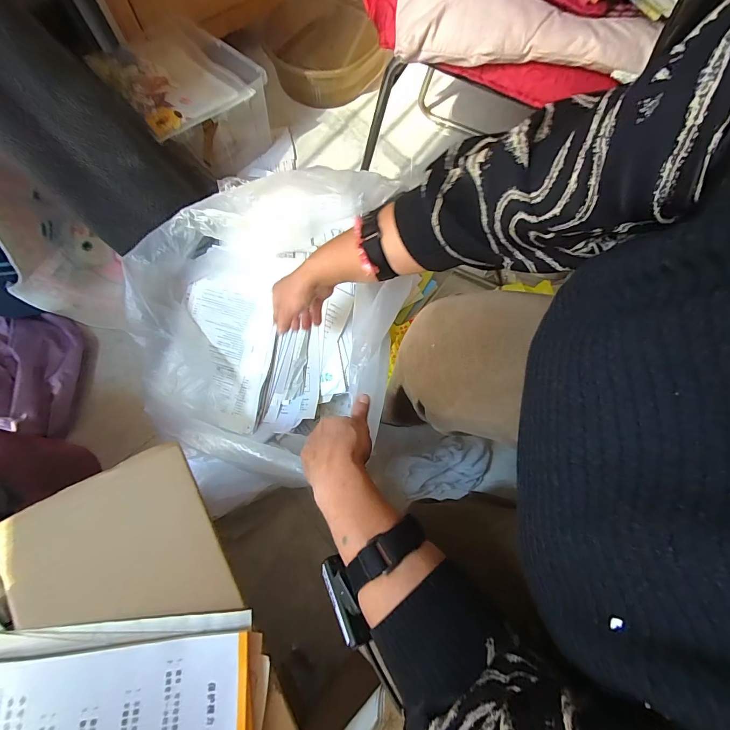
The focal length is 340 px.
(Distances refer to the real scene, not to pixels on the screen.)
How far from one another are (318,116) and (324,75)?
0.125 metres

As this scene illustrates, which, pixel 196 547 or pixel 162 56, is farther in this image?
pixel 162 56

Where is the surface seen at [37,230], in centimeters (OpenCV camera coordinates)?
(-63.9, -26.3, 67.3)

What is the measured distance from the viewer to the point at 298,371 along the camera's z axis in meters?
0.685

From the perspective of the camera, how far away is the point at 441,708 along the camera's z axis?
203 millimetres

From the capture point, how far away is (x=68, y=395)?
2.513 ft

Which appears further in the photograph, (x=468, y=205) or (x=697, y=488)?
(x=468, y=205)

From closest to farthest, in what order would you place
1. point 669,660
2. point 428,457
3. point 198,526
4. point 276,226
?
point 669,660 < point 198,526 < point 276,226 < point 428,457

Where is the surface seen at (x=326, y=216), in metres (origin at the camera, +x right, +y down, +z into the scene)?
(-0.063, -0.245, 0.566)

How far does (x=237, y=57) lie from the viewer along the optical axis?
2.709 ft

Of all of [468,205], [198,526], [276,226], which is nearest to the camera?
[468,205]

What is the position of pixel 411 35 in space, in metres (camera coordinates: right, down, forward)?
(0.061, -0.433, 0.453)

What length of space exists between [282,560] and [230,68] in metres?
1.121

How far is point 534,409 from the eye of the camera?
0.803 ft

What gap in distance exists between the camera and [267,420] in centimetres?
67.3

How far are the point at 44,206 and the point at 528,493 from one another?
961mm

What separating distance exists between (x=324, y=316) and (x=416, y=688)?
1.857 feet

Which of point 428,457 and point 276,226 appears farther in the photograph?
point 428,457

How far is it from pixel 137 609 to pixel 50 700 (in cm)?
8.4

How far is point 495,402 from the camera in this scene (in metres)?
0.316

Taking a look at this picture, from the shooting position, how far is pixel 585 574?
7.07 inches

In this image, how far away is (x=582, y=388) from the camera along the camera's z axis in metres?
0.207

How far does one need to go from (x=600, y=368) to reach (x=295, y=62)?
1242mm
